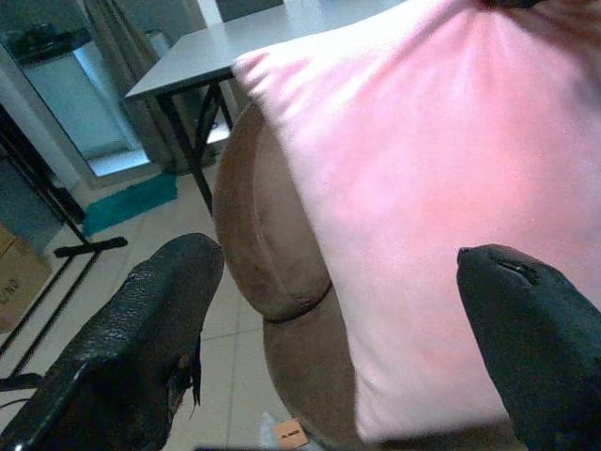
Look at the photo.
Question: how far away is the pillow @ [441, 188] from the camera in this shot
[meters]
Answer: Around 0.274 meters.

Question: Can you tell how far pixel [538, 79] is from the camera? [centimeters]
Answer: Pixel [538, 79] sits about 25.1 centimeters away.

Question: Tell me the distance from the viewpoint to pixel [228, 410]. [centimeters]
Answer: 101.4 centimeters or so.

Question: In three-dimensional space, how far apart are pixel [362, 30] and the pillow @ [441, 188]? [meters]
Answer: 0.125 meters

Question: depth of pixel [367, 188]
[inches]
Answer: About 11.4 inches.

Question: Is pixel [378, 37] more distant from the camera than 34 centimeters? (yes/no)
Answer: no

